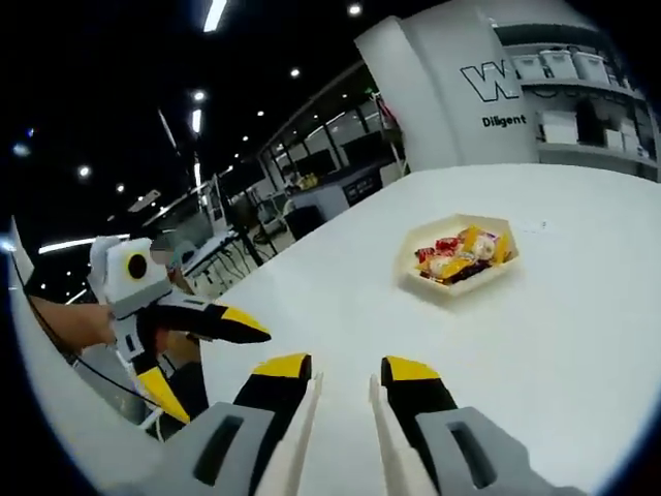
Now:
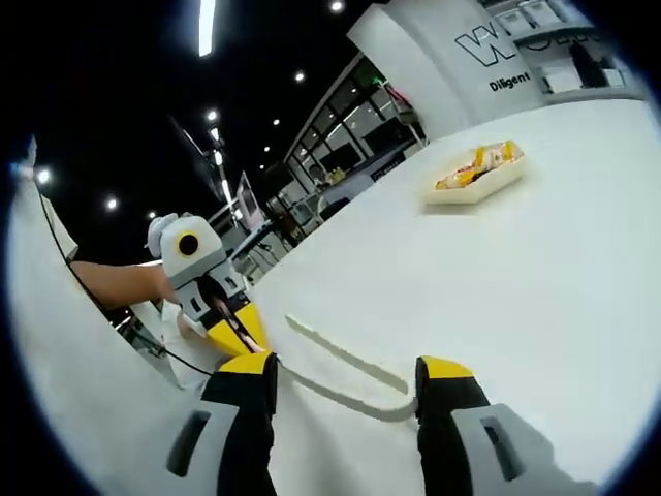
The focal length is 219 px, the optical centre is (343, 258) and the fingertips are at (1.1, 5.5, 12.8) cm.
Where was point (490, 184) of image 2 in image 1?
[474, 283]
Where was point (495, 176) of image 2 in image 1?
[482, 275]
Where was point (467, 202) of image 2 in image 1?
[446, 293]
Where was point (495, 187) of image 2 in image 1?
[478, 283]
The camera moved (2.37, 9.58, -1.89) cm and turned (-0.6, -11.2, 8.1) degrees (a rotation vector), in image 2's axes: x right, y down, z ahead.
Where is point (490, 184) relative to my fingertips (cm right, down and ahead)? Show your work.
Match in image 1: (474, 283)
Lens distortion: too large to triangulate
Depth by eye ≈ 22.1 cm
Right of the camera ≈ 18.7 cm
Down from the camera ≈ -9.5 cm
Offset = (right, down, depth) − fingertips = (18.7, -9.5, 22.1) − (1.1, 5.5, 12.8) = (17.6, -15.0, 9.3) cm
Is that point where the fingertips would close? no
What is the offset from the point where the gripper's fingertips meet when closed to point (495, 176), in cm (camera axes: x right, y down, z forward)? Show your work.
Match in image 1: (482, 275)
Lens distortion: too large to triangulate
Depth by eye ≈ 21.4 cm
Right of the camera ≈ 19.3 cm
Down from the camera ≈ -10.5 cm
Offset = (right, down, depth) − fingertips = (19.3, -10.5, 21.4) − (1.1, 5.5, 12.8) = (18.2, -16.0, 8.6) cm
Is that point where the fingertips would close? no
